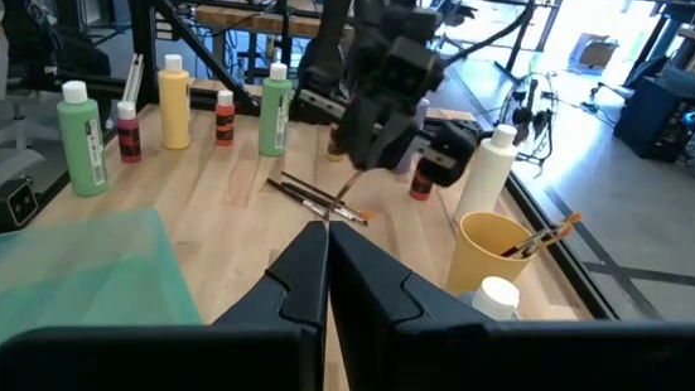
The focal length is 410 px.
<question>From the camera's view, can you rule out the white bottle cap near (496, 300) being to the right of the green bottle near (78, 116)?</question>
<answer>no</answer>
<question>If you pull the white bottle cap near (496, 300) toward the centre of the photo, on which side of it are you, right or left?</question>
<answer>left</answer>
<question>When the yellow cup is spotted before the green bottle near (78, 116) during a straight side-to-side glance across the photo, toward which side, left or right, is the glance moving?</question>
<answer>left</answer>
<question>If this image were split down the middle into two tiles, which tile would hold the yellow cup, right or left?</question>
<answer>right</answer>
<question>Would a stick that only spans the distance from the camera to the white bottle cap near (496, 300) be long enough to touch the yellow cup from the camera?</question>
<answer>no</answer>
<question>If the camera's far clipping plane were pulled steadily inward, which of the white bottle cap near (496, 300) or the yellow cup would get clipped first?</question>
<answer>the yellow cup</answer>
